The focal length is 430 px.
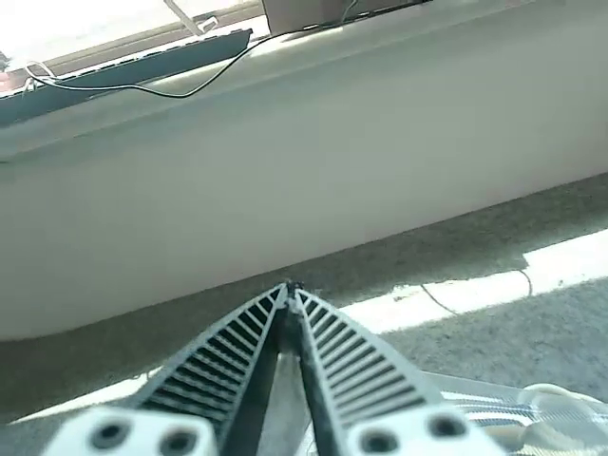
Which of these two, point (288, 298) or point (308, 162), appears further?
point (308, 162)

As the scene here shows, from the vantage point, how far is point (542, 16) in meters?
0.485

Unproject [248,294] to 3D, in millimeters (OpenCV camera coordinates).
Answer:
(-66, 81, 514)

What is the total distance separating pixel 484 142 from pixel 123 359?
49.8cm

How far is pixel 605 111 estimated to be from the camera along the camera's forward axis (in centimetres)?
54.6

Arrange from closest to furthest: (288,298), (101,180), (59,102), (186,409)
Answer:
(186,409) → (288,298) → (59,102) → (101,180)

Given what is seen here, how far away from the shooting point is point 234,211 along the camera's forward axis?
53.6 centimetres

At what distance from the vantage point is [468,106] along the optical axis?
20.46 inches

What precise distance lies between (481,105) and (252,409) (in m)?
0.517

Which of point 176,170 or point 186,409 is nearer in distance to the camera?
point 186,409

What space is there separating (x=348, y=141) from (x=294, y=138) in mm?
66

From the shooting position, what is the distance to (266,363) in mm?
109

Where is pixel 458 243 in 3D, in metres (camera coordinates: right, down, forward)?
(0.178, 0.020, 0.495)

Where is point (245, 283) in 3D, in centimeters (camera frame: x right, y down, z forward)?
(-7.2, 7.1, 53.7)

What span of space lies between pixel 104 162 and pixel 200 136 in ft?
0.372

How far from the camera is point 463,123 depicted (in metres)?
0.528

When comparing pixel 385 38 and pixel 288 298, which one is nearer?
pixel 288 298

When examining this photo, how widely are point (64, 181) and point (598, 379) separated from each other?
54.2 centimetres

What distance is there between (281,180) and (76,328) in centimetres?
32.0

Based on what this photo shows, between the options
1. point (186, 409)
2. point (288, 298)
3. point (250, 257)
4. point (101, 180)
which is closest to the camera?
point (186, 409)

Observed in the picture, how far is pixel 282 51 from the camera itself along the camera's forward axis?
0.445 meters

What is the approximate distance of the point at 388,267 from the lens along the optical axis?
49.0cm

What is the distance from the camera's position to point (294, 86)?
0.479 metres
